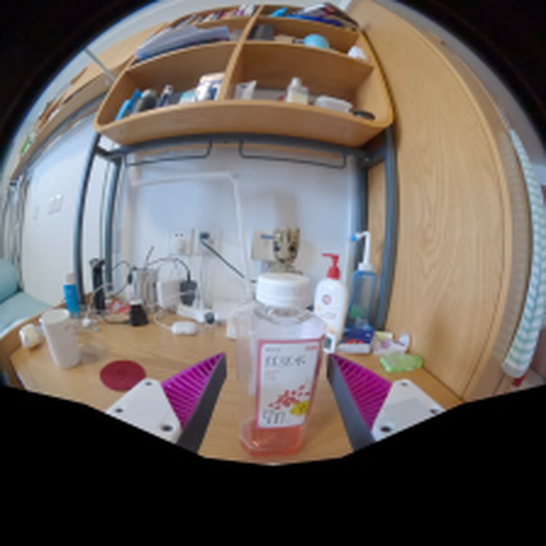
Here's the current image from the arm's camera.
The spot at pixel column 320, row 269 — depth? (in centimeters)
around 66.9 cm

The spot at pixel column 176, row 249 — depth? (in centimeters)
around 60.0 cm

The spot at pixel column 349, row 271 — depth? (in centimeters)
around 65.5 cm

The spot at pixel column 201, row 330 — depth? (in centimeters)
around 46.4 cm

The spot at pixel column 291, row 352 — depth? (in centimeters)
around 13.8 cm

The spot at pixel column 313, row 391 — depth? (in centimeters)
around 15.2 cm

